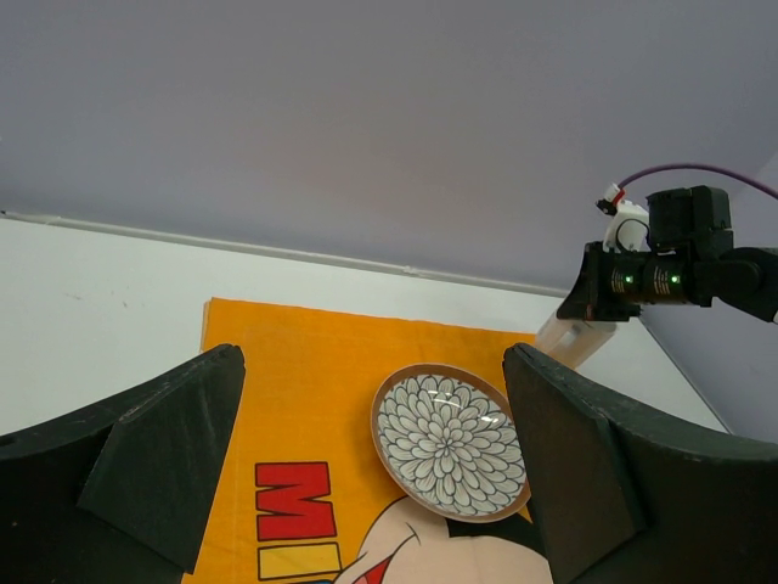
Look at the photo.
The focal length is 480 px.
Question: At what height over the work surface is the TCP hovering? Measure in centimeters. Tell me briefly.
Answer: The tips are 34.4 centimeters up.

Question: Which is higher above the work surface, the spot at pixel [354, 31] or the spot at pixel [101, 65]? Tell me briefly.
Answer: The spot at pixel [354, 31] is higher.

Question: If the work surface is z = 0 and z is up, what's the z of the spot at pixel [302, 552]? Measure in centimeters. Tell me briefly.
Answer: Its height is 0.0 centimeters.

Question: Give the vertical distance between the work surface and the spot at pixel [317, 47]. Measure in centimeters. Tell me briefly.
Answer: Its height is 29.9 centimeters.

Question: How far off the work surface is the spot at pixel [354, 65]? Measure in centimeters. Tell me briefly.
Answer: It's 29.1 centimeters up.

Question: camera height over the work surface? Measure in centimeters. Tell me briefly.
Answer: It's 44.7 centimeters up.

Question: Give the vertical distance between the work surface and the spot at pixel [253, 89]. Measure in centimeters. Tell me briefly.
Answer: It's 22.9 centimeters up.

